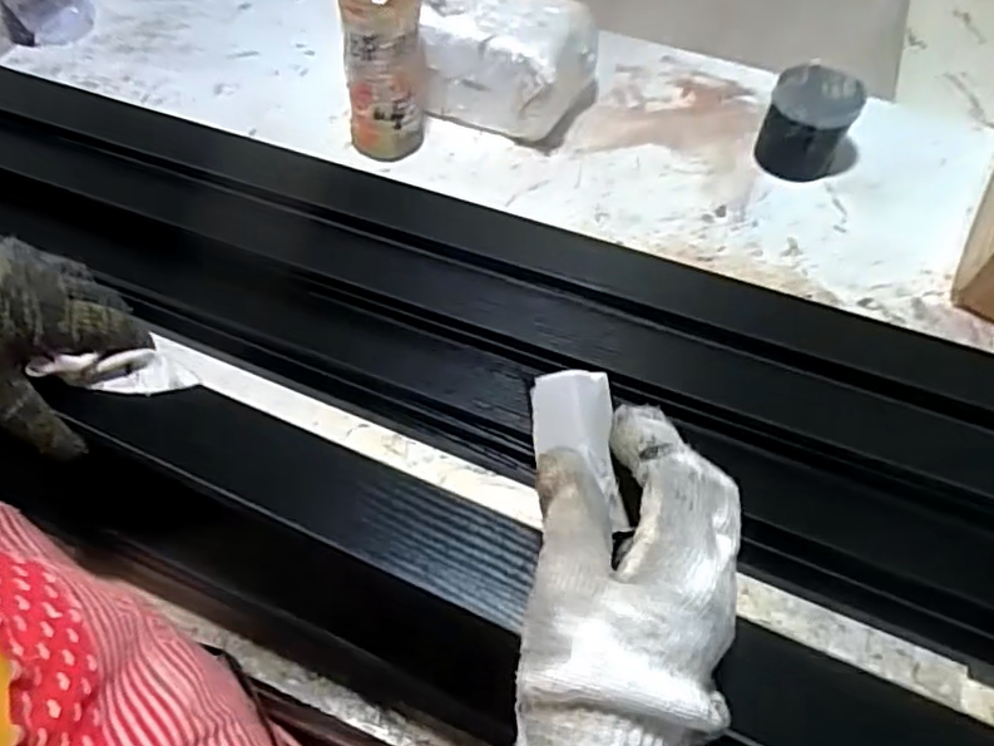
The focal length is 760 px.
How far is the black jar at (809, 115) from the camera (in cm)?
75.9
